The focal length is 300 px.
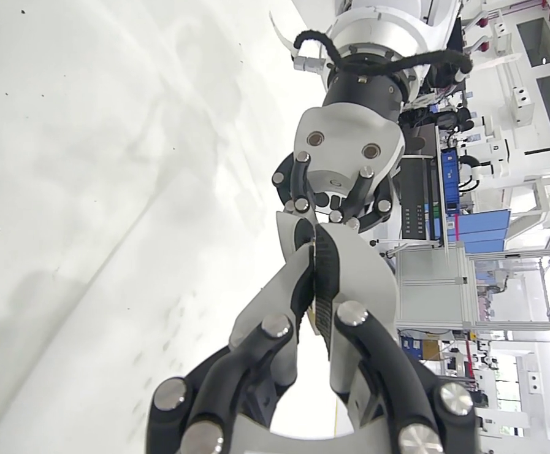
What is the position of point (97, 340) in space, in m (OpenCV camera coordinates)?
(-0.123, 0.078, 0.200)

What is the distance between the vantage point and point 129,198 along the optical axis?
239 millimetres

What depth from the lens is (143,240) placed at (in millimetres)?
241

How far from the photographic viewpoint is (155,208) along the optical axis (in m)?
0.255

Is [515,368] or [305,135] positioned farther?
[515,368]

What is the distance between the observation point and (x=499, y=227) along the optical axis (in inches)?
225.68

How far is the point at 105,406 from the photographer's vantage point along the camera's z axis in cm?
19.4

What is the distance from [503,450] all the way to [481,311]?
4431 millimetres

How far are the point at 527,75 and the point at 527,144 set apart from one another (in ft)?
4.380

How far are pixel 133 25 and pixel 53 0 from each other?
64mm

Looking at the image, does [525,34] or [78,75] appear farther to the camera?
[525,34]

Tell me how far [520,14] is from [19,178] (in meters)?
8.439

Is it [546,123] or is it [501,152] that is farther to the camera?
[546,123]

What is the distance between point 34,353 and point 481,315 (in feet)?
11.256

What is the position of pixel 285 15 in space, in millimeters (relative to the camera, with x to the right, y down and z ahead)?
(18, -350, 492)

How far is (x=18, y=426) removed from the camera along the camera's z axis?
0.157m

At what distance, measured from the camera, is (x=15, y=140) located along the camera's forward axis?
187 mm

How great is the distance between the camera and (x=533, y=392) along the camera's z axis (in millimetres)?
4645

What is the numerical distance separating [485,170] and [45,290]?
438.0 cm

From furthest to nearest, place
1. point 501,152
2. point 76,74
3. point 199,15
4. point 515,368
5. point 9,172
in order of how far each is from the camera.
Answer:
point 515,368 > point 501,152 > point 199,15 > point 76,74 > point 9,172

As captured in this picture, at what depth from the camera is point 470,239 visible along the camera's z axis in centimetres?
617.6

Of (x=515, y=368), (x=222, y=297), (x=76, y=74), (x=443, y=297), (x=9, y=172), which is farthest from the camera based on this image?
(x=515, y=368)

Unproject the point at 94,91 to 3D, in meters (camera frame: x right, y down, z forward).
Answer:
(-0.137, -0.103, 0.231)
